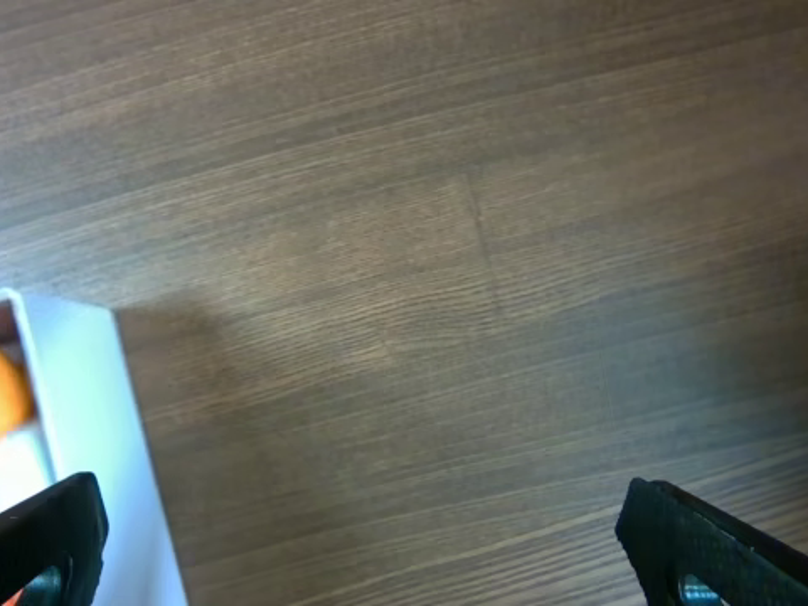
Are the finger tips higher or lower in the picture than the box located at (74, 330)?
Lower.
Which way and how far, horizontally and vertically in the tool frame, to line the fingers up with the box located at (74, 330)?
16.1 centimeters left, 6.2 centimeters down.
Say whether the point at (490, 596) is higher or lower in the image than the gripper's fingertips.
Lower.
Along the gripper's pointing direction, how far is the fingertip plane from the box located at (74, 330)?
18.1 centimeters.
